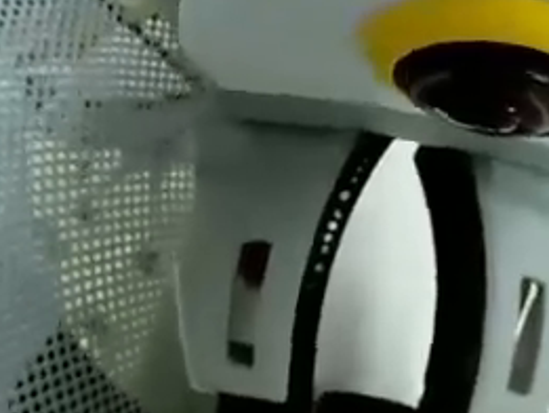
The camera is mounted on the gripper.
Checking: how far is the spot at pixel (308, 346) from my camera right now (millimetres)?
93 millimetres

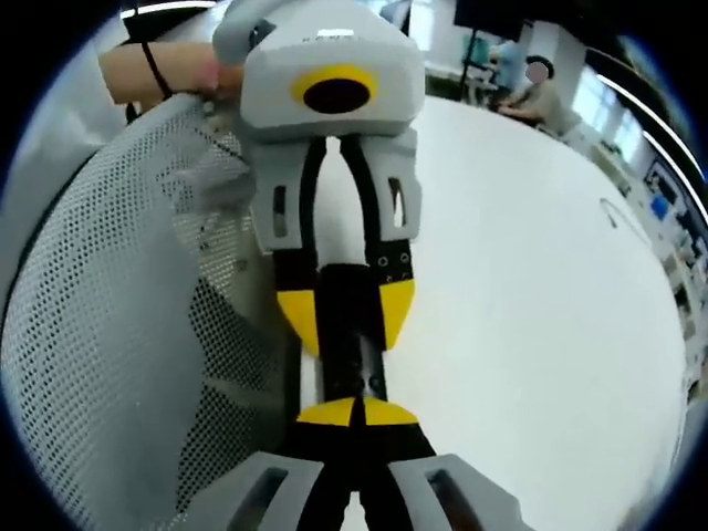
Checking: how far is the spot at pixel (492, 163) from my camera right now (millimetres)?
293 millimetres

